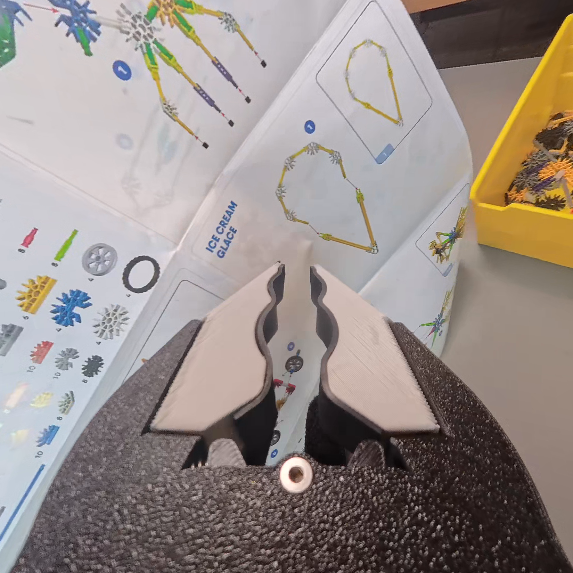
need distance point [309, 451] to point [469, 244]
(Unit: millimetres) Return JSON. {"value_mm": 297}
Range to point [471, 348]? (Unit: millimetres) Return JSON. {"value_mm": 289}
Find the distance between point [276, 186] and the camera. (Unit: millimetres) Return JSON. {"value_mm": 154}
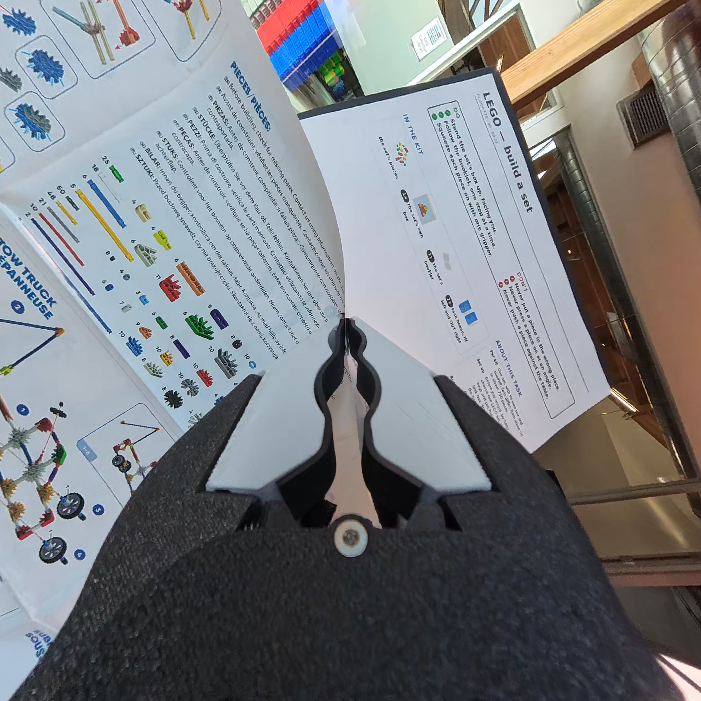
need distance point [370, 215] to point [282, 25]
(Unit: millimetres) Return JSON. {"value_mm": 5344}
Range to point [370, 215]? (Unit: millimetres) Return JSON. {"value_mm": 195}
Find the distance between point [698, 291] and the camera. (Unit: millimetres) Return JSON. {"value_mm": 2577}
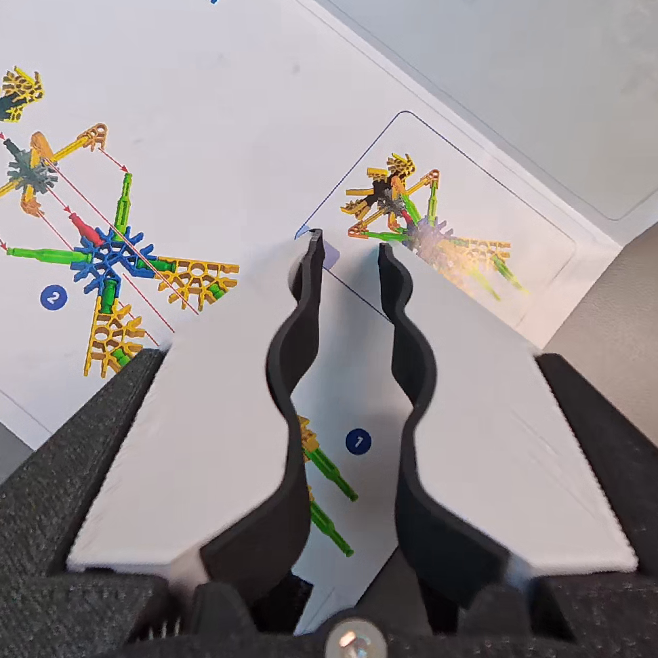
need distance point [655, 89] to point [225, 238]
(Unit: millimetres) Return JSON. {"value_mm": 112}
Range to point [655, 89]? (Unit: millimetres) Return JSON. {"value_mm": 117}
Find the distance between point [525, 412] and the camera. (Unit: millimetres) Return JSON. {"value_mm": 84}
